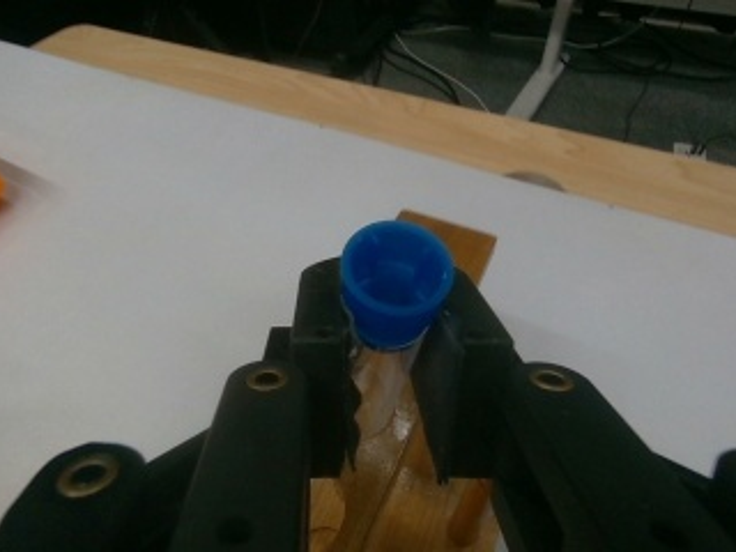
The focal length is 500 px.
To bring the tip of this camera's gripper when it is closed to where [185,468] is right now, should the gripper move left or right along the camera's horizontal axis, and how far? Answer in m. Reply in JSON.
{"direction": "left", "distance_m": 0.024}

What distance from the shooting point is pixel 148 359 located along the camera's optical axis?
240 millimetres

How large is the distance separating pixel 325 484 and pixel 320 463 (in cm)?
4.5

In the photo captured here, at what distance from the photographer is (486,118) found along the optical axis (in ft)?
1.323

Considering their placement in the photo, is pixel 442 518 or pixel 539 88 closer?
pixel 442 518

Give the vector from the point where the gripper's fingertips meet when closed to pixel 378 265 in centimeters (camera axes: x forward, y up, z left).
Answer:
(-2.3, 0.8, -0.1)

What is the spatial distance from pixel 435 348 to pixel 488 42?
192.8cm

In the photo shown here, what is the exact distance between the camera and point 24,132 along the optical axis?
0.375 m

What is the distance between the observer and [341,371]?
0.076 meters

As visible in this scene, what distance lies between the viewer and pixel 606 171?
1.171ft

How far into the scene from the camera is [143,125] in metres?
0.376

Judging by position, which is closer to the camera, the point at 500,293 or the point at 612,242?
the point at 500,293

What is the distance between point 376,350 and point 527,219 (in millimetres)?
232

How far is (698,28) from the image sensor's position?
68.13 inches

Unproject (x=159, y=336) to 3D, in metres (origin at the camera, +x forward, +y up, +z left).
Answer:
(0.248, -0.031, 0.107)

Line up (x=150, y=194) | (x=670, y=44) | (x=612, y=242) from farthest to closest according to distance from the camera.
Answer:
(x=670, y=44) > (x=150, y=194) > (x=612, y=242)

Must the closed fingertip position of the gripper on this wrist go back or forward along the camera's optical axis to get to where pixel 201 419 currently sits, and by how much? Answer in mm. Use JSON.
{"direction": "forward", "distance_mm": 107}

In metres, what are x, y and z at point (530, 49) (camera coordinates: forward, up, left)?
(1.734, 0.770, -0.547)

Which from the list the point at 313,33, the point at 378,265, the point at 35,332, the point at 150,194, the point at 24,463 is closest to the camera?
the point at 378,265

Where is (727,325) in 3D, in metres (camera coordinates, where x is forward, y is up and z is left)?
(0.250, -0.024, -0.171)

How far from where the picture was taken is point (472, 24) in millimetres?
1621

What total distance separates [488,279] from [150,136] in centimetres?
26.9

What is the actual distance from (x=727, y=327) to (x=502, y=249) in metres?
0.109

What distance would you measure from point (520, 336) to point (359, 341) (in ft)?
0.571

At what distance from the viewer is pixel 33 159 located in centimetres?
35.1

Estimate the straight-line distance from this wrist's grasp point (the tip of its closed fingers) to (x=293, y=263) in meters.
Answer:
0.173

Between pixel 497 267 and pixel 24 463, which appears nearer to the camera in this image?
pixel 24 463
